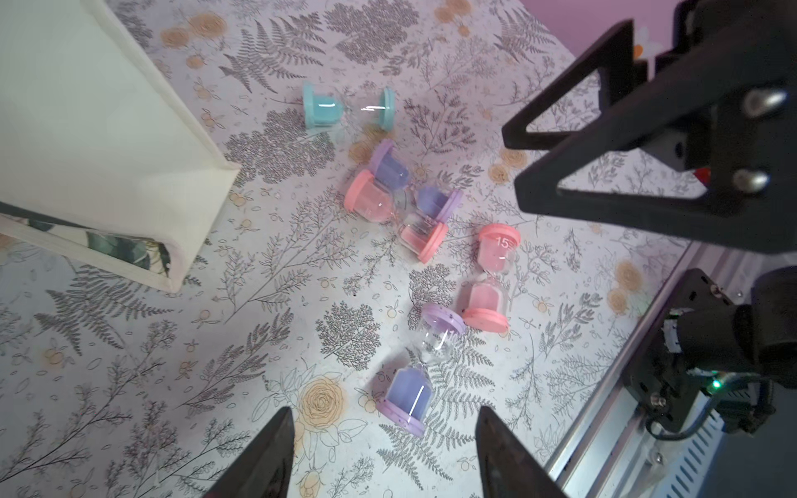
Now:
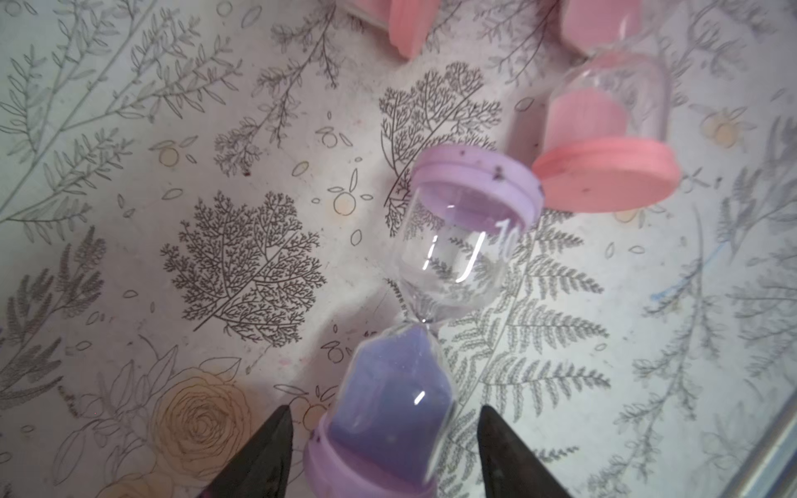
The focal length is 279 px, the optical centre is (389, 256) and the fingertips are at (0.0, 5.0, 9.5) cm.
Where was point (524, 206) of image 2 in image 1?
[459, 327]
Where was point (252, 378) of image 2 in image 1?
[345, 383]
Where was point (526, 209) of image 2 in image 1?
[459, 328]
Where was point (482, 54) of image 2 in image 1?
[449, 262]
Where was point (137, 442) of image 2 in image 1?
[292, 406]
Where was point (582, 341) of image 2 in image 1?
[484, 386]
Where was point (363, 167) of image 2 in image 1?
[400, 299]
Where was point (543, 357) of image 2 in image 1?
[467, 391]
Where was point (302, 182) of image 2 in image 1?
[376, 302]
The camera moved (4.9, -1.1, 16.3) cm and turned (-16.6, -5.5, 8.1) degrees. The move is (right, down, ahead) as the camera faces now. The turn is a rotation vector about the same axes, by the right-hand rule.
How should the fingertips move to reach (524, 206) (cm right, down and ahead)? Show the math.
In image 1: (459, 327)
Lens distortion: small
Corrected for the turn = (459, 327) rotated by (16.6, 5.5, -8.1) degrees = (490, 233)
Parallax in x = 490 − 524 = -34 px
Pixels from centre = 490 − 389 = 101 px
Depth = (focal length × move right − pixels from centre × move ahead) / parallax = (279 × 4.9 − 101 × 16.3) / (-34) = (1367.1 − 1646.3) / (-34) = -279.2 / (-34) = 8.2 cm
Right of the camera = (x − centre x) × depth / focal length = (524 − 389) × 8.2 / 279 = 4.0 cm
Down from the camera = (y − centre y) × depth / focal length = (206 − 256) × 8.2 / 279 = -1.5 cm
Offset = (right, down, depth) − fingertips = (4.0, -1.5, 8.2) − (0.0, 5.0, 9.5) = (4.0, -6.5, -1.3) cm
Would the fingertips close on that exact spot? no
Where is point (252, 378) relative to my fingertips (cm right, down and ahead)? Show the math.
In image 1: (345, 383)
Lens distortion: small
Corrected for the turn = (345, 383) rotated by (16.6, 5.5, -8.1) degrees = (386, 297)
Parallax in x = 386 − 252 = 134 px
Pixels from centre = 386 − 389 = -3 px
Depth = (focal length × move right − pixels from centre × move ahead) / parallax = (279 × 4.9 − (-3) × 16.3) / 134 = (1367.1 − (-48.9)) / 134 = 1416 / 134 = 10.6 cm
Right of the camera ≈ -5.2 cm
Down from the camera ≈ 4.3 cm
Offset = (right, down, depth) − fingertips = (-5.2, 4.3, 10.6) − (0.0, 5.0, 9.5) = (-5.2, -0.7, 1.1) cm
Would the fingertips close on that exact spot? no
